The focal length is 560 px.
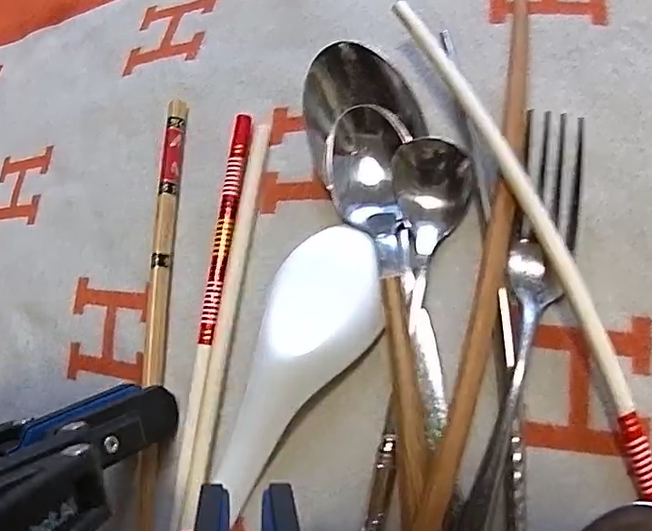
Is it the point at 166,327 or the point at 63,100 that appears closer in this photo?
the point at 166,327

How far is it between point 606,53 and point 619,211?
58mm

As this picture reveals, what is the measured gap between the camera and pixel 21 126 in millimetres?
268

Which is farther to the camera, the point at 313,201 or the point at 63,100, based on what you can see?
the point at 63,100

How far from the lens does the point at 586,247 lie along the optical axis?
150 mm

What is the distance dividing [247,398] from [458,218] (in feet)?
0.273

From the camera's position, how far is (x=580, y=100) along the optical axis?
0.531ft

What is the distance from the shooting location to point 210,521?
0.094m

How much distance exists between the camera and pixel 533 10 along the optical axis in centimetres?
17.7

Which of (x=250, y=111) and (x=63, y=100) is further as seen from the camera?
(x=63, y=100)

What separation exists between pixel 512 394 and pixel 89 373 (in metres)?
0.156

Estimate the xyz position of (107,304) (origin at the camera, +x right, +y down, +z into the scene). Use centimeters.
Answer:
(-8.6, 1.4, 20.7)

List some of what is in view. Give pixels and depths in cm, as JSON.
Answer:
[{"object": "fork", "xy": [531, 278], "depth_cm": 15.0}]

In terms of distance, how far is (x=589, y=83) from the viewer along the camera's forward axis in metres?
0.162

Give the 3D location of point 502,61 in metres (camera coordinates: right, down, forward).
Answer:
(0.061, -0.071, 0.176)

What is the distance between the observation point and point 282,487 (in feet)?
0.368

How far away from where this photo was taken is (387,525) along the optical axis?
14.5cm

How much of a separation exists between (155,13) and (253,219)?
5.46 inches
